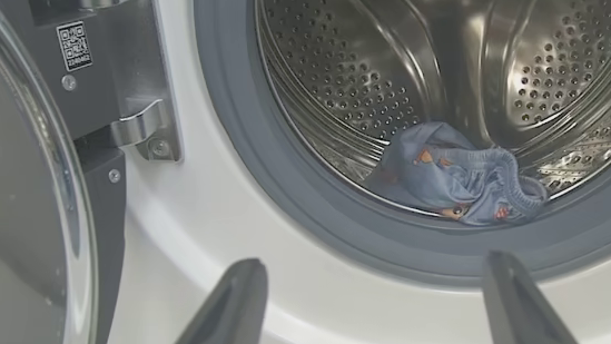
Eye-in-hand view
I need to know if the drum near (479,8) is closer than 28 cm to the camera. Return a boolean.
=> False
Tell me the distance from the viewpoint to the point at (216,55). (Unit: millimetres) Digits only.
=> 335
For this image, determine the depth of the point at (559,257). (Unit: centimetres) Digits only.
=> 35.9
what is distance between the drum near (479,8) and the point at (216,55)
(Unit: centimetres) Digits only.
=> 41.6
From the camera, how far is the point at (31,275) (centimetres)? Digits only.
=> 21.9
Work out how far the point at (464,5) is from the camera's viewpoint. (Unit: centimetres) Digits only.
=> 63.9
